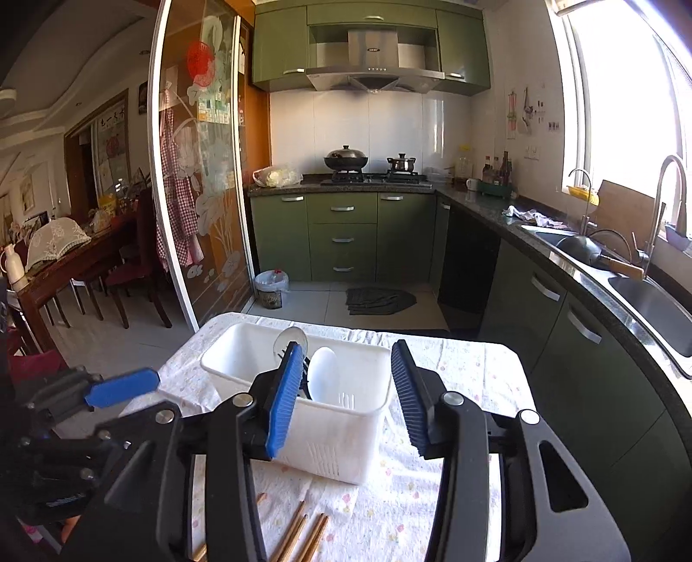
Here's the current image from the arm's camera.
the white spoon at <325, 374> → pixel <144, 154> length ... 124.3 inches
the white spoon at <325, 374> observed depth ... 7.6 inches
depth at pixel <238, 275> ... 65.7 inches
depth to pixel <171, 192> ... 36.5 inches
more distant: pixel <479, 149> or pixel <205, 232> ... pixel <479, 149>
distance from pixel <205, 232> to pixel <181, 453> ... 55.5 inches
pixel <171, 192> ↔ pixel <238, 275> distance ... 32.1 inches
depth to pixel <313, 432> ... 6.6 inches
